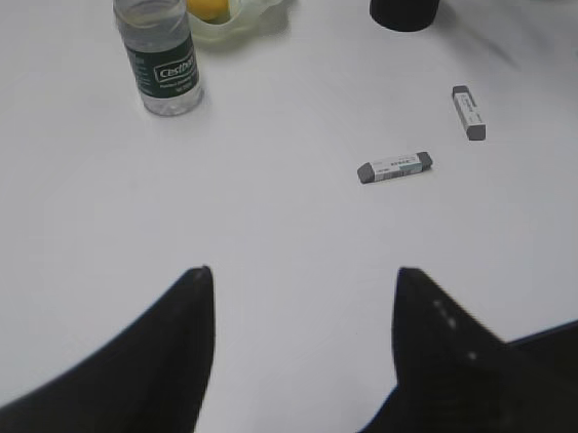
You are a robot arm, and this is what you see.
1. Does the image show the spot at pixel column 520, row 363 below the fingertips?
Yes
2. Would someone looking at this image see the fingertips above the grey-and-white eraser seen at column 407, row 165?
No
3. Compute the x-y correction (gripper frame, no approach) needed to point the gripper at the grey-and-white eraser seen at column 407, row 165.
9.5 cm to the right and 8.2 cm down
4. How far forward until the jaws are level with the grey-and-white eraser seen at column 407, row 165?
About 30.9 cm
